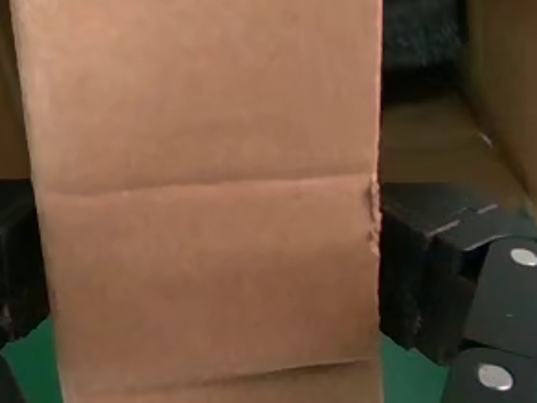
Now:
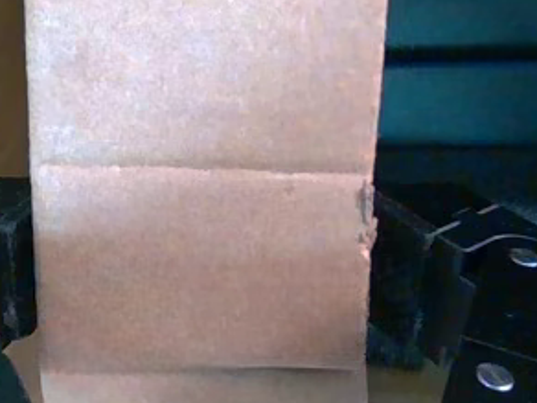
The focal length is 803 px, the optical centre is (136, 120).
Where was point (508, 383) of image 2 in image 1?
on the gripper
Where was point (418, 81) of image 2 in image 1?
out of view
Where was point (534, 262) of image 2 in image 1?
on the gripper
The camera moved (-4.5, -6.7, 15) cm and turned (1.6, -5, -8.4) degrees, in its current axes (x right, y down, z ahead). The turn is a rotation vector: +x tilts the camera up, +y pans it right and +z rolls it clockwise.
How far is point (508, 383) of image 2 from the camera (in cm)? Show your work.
Match in image 1: it moves with the camera, so can't triangulate
Depth by eye ~ 9.0 cm
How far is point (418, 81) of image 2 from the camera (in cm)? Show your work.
Match in image 1: out of view, so can't triangulate
Depth by eye ~ 37.6 cm
